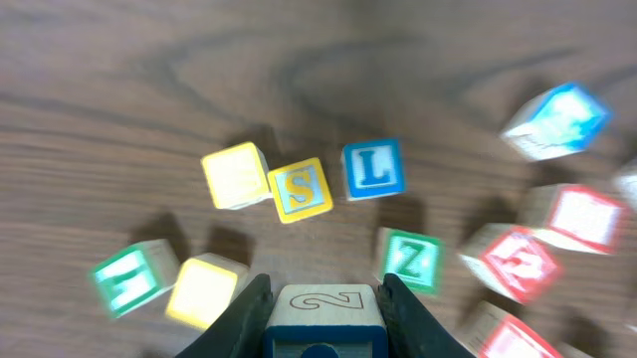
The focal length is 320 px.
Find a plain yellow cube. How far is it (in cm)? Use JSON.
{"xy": [236, 176], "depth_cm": 18.0}
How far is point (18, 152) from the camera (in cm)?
21.4
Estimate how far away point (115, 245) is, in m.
0.206
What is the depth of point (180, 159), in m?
0.213
